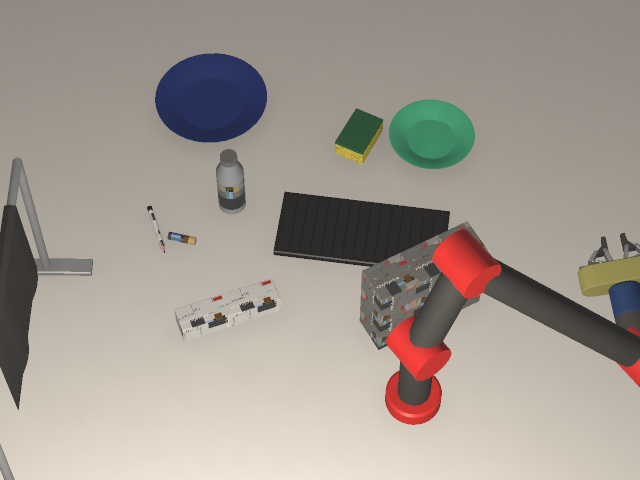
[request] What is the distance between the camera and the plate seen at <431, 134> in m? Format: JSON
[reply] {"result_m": 2.94}
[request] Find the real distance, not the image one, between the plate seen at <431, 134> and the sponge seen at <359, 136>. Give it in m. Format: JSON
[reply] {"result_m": 0.14}
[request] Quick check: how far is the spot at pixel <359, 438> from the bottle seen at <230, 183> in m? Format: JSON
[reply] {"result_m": 0.50}
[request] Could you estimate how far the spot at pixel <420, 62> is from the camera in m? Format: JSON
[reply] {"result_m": 3.04}
